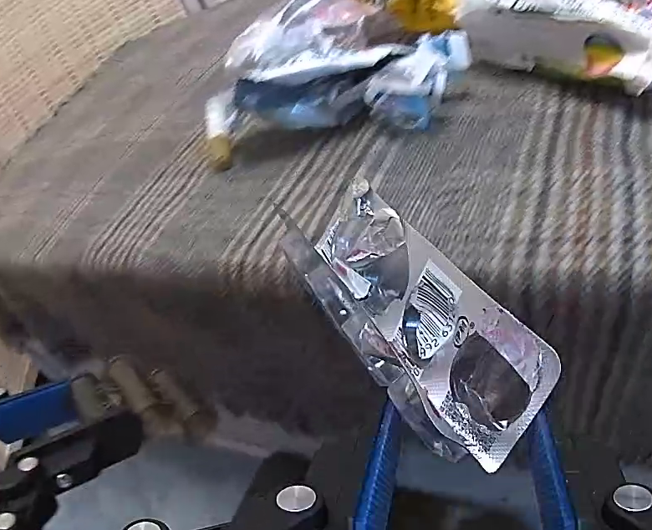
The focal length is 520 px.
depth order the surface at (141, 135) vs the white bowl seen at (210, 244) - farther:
Not visible
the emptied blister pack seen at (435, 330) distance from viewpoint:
11.4 centimeters
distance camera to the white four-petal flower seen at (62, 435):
No white four-petal flower in this image
